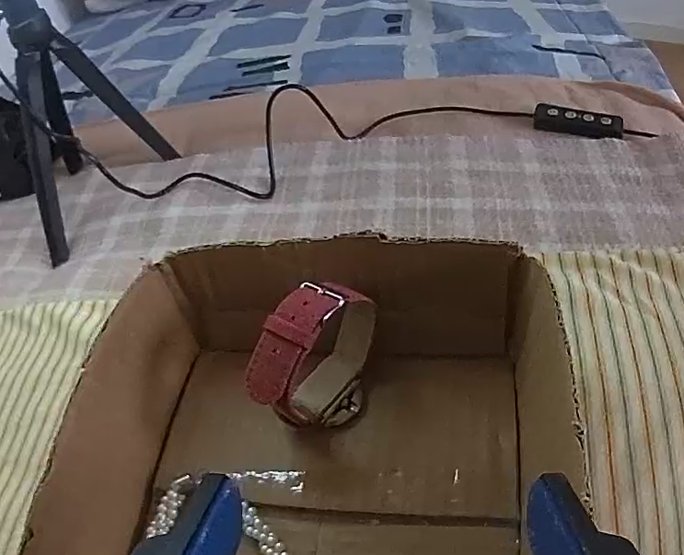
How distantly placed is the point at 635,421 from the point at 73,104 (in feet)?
2.166

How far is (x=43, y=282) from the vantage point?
0.355 meters

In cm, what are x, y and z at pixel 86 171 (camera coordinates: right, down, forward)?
(-22.5, -9.7, 45.9)

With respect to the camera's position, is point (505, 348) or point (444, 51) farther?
point (444, 51)

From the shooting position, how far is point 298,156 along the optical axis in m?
0.410

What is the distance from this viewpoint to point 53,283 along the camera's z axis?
0.347 m

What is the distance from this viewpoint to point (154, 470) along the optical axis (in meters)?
0.229

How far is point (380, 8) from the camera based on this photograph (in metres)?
0.722

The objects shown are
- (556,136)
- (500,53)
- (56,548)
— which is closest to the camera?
(56,548)

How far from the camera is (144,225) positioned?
379 millimetres

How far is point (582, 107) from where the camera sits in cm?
42.3

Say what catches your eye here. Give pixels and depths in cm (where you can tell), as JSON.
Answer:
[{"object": "cardboard box", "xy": [549, 370], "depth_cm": 18.5}, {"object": "red watch", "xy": [309, 347]}, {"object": "tripod", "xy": [28, 29], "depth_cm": 32.4}]

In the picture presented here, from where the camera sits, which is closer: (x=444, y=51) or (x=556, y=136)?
(x=556, y=136)

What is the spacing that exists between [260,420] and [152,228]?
0.626 ft

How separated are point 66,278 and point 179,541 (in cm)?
30.4

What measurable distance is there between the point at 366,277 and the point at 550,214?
152 mm

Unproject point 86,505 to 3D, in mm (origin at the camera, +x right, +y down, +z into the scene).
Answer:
(-97, 82, 185)

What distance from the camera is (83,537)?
0.178 m
